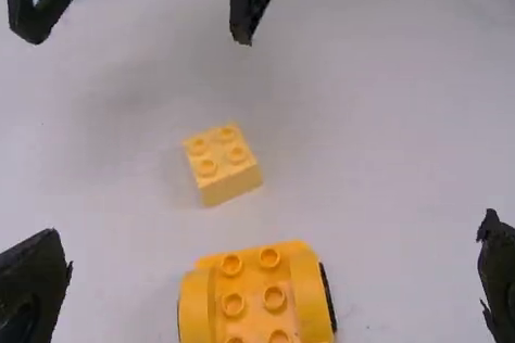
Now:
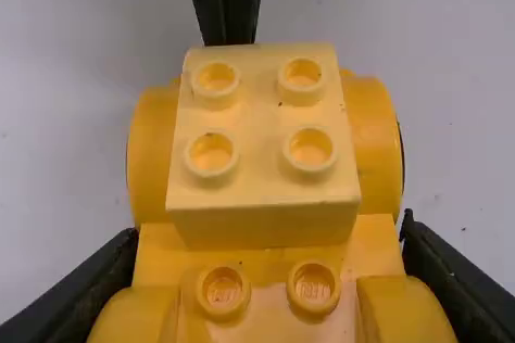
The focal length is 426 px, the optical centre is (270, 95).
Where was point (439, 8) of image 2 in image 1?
[356, 163]
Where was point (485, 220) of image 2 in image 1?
[384, 320]
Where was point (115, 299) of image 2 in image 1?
on the gripper
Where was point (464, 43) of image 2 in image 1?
[372, 190]
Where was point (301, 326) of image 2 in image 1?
out of view
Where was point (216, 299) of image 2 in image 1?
out of view
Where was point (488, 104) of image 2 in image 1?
[387, 236]
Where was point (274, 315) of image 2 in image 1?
out of view
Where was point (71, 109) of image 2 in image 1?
[124, 279]
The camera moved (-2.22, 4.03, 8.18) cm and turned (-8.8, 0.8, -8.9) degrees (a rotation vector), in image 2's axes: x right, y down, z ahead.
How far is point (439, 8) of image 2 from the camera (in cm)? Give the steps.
Match in image 1: (356, 163)
Lens distortion: small
Corrected for the turn = (356, 163) rotated by (8.8, -0.8, 8.9) degrees = (342, 109)
Shift in y = 109 - 8 = 101 px
Pixels from centre = 109 - 95 = 14 px
Depth = (focal length × move down - pixels from centre × move ahead) / shift = (426 × 4.03 - 14 × 8.18) / 101 = (1716.78 - 114.52) / 101 = 1602.26 / 101 = 15.9 cm
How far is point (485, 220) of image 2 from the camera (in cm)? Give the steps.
Match in image 1: (384, 320)
Lens distortion: small
Corrected for the turn = (384, 320) rotated by (8.8, -0.8, 8.9) degrees = (342, 255)
Shift in x = 342 - 485 = -143 px
Pixels from centre = 342 - 270 = 72 px
Depth = (focal length × move right - pixels from centre × move ahead) / shift = (426 × (-2.22) - 72 × 8.18) / (-143) = (-945.72 - 588.96) / (-143) = -1534.68 / (-143) = 10.7 cm
